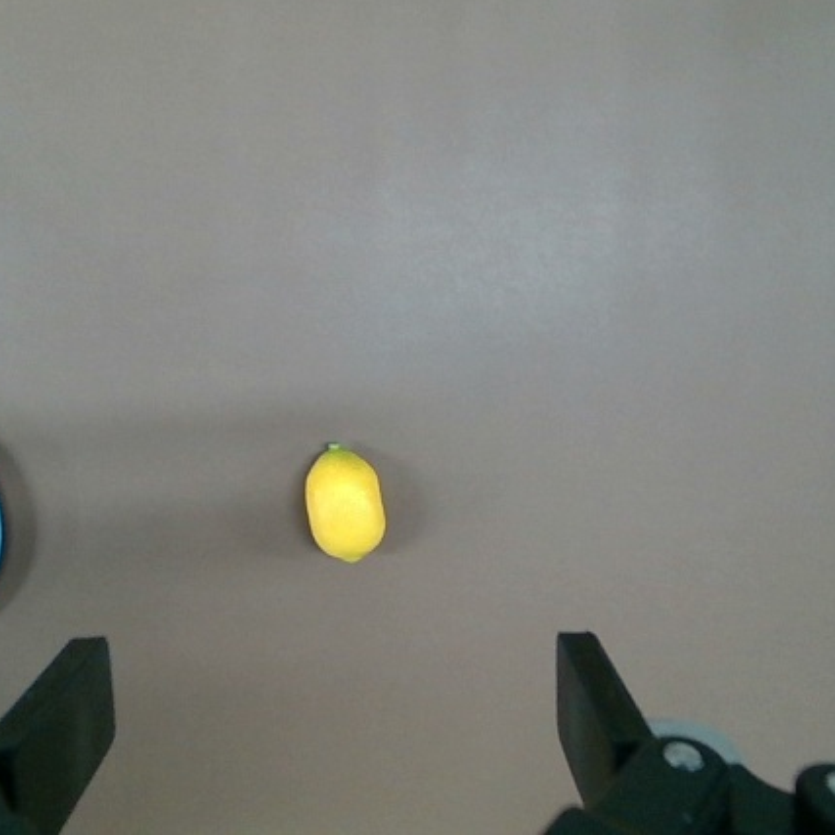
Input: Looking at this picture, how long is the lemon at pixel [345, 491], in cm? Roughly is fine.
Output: Around 9 centimeters.
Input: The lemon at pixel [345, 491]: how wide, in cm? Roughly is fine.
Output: Around 6 centimeters.
